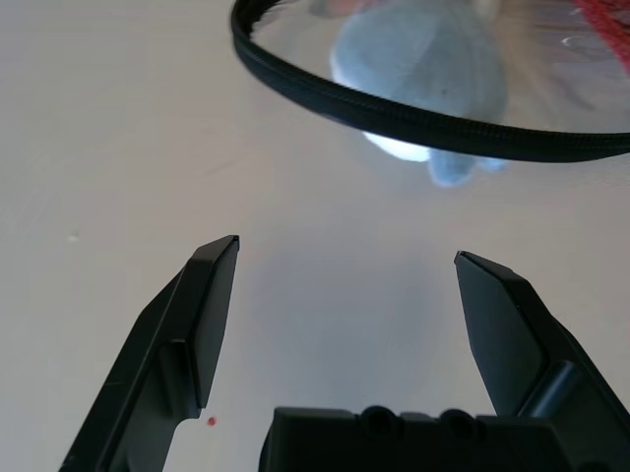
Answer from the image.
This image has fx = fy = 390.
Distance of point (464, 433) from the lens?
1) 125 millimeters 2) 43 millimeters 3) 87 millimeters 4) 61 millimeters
4) 61 millimeters
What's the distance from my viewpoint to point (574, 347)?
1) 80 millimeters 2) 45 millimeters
1) 80 millimeters
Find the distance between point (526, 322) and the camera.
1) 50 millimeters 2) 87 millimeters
2) 87 millimeters
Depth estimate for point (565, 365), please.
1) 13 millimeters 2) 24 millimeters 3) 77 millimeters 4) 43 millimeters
3) 77 millimeters
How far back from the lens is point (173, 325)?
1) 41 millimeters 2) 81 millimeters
2) 81 millimeters
